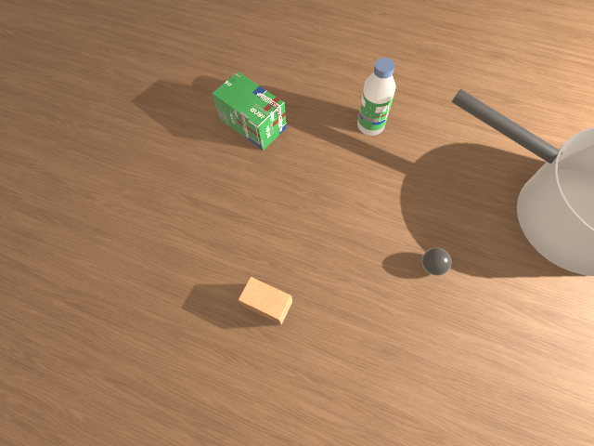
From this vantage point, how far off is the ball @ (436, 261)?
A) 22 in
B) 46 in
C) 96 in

A)

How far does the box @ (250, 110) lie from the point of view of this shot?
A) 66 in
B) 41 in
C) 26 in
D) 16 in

C)

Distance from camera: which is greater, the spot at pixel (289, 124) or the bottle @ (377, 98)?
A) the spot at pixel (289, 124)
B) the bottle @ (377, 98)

A)

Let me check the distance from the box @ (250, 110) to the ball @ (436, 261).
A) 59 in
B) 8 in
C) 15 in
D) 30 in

C)

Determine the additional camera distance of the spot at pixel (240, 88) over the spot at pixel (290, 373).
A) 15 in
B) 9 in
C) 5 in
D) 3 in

C)

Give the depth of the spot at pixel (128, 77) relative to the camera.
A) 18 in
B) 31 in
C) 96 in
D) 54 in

B)

